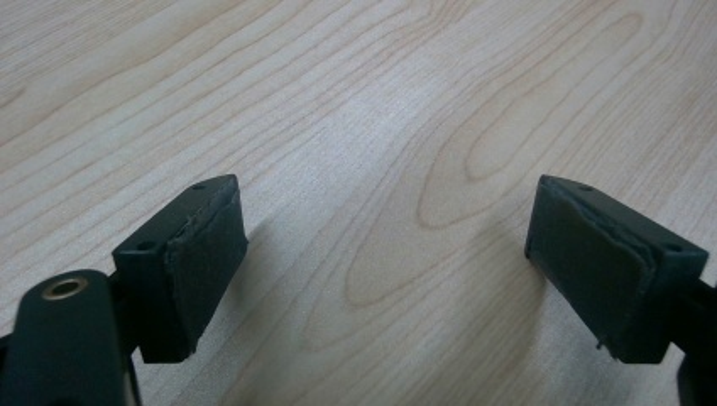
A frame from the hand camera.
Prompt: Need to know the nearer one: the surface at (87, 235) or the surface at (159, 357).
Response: surface at (159, 357)

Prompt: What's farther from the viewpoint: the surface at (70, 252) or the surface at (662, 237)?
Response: surface at (70, 252)

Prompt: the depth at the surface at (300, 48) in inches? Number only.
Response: 5.3

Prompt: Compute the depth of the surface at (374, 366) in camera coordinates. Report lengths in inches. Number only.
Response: 3.5

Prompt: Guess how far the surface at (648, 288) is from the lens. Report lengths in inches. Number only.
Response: 2.4

